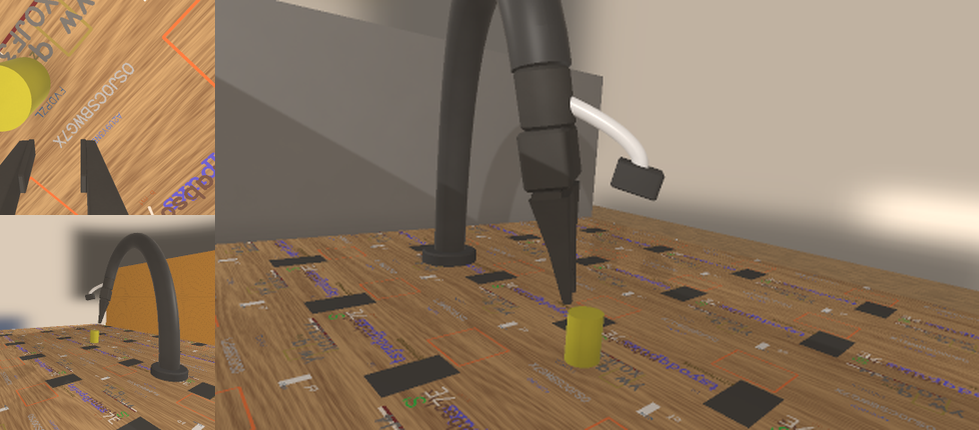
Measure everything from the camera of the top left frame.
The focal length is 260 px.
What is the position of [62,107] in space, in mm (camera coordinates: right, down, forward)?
(-34, 0, 190)

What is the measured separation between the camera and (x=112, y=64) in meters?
0.182

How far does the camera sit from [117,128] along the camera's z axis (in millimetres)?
195

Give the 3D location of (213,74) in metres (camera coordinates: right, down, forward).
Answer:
(0.073, -0.023, 0.184)

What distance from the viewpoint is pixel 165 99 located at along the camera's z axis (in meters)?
0.189

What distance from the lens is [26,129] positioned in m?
0.194

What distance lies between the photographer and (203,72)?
0.184 meters

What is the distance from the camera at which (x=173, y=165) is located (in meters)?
0.203

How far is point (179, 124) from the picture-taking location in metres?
0.194

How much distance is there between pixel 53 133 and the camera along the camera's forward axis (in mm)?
195

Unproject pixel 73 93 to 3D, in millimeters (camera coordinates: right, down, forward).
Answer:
(-25, -10, 187)

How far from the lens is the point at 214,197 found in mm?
211
